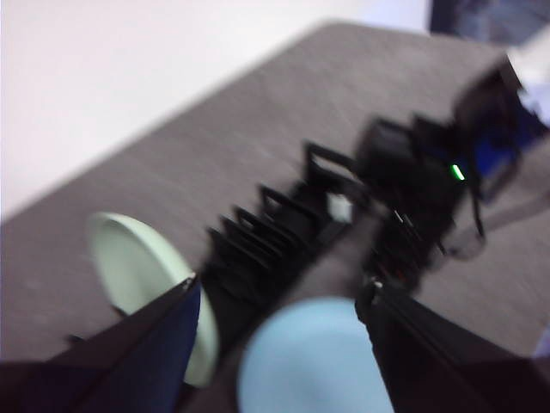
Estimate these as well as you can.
The side offset from the fingertips to the large blue plate at pixel column 314, row 362 works out to 37 mm to the right.
The side offset from the fingertips to the pale green plate at pixel column 138, row 268 works out to 162 mm to the left.
The side offset from the fingertips to the black plate rack at pixel column 275, row 233 works out to 8 mm to the left.
Measured along the approach axis, the fingertips are short of the large blue plate at pixel column 314, row 362 by 240 mm.
The pale green plate at pixel column 138, row 268 lies ahead of the gripper tips, along the gripper axis, by 277 mm.
For the jaws to point directly at the large blue plate at pixel column 314, row 362, the camera frame direction is down.
